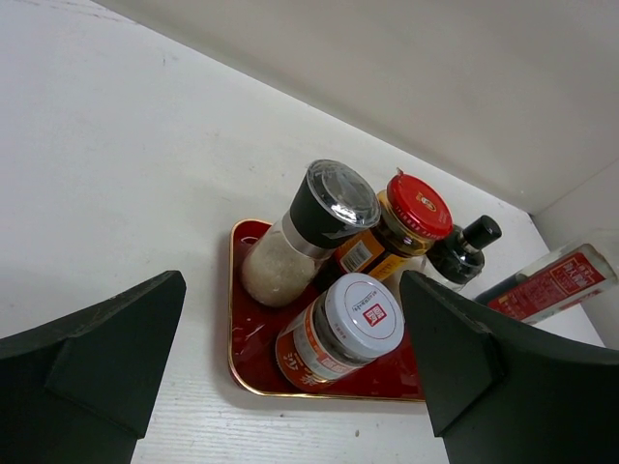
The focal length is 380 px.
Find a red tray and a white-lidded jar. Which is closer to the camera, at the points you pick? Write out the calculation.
Red tray: at (390, 379), depth ≈ 36.2 cm
White-lidded jar: at (351, 326), depth ≈ 25.0 cm
Depths: 25.0 < 36.2
Closer: white-lidded jar
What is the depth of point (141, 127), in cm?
39.7
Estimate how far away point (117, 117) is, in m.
0.387
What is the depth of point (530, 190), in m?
0.839
